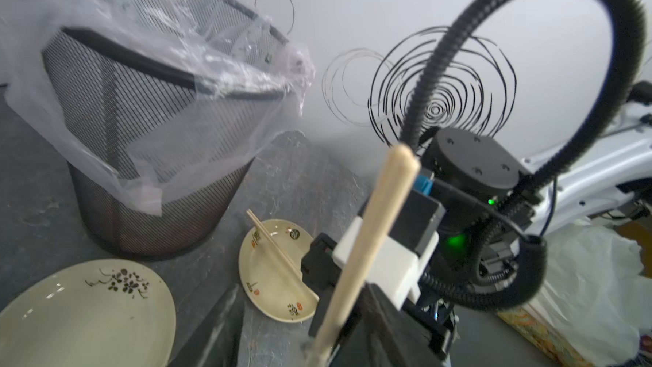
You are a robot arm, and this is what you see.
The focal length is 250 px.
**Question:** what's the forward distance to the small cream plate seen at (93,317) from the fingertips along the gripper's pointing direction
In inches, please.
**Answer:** About 3.7 inches.

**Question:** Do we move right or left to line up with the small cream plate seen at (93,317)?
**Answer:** Left, as far as I can tell.

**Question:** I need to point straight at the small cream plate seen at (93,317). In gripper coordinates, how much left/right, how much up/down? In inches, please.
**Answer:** Shift 8.6 inches to the left and 6.7 inches down.

